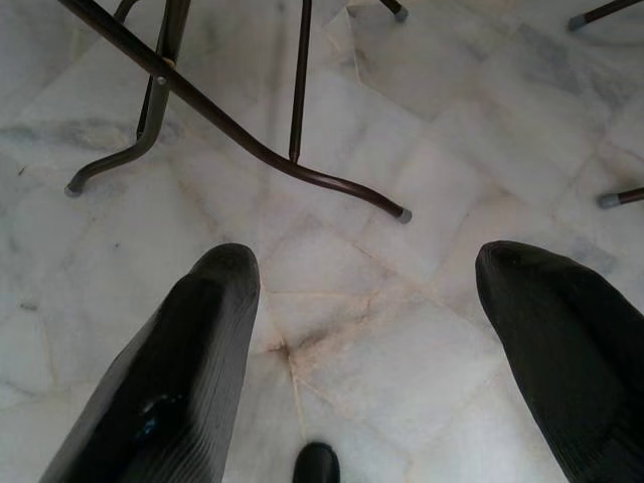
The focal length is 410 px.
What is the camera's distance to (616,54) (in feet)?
2.864

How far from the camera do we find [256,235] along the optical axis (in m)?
0.748

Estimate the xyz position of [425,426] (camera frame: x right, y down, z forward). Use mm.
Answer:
(161, 290, 632)

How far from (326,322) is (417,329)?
0.152m

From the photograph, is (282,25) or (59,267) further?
(282,25)

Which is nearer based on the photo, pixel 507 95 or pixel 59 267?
pixel 59 267

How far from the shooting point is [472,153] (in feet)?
2.638

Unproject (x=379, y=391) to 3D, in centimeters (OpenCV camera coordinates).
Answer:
(9.3, 24.3, 65.0)

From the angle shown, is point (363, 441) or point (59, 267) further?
point (59, 267)

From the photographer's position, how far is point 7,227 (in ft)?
2.616

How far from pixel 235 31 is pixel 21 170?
1.765 ft

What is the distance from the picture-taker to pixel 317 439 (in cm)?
63.3

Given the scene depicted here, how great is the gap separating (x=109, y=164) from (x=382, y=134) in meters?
0.513

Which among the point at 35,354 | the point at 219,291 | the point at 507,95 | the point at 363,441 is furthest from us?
the point at 507,95

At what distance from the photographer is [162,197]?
2.622 ft

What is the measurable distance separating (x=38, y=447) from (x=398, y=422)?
22.86 inches

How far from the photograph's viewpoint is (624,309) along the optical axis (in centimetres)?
6.4

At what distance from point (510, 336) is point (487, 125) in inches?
33.00

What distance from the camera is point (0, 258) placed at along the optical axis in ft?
2.541

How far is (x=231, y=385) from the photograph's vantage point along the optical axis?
0.078 metres

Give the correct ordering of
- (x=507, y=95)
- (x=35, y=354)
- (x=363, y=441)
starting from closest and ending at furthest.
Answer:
1. (x=363, y=441)
2. (x=35, y=354)
3. (x=507, y=95)

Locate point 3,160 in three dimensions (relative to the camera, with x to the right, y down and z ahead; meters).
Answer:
(-0.660, -0.165, 0.841)

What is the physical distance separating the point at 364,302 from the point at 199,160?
0.433m
